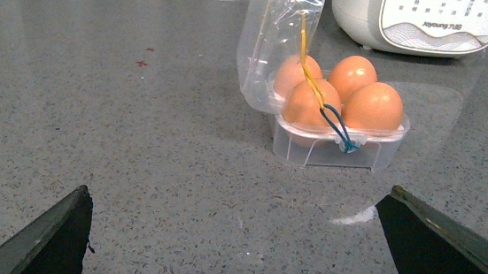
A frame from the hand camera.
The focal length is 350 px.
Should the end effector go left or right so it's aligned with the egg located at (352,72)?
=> right
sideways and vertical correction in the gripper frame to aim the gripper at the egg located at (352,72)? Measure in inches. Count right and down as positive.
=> [4.5, 1.5]
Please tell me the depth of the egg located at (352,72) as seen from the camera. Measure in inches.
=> 11.4
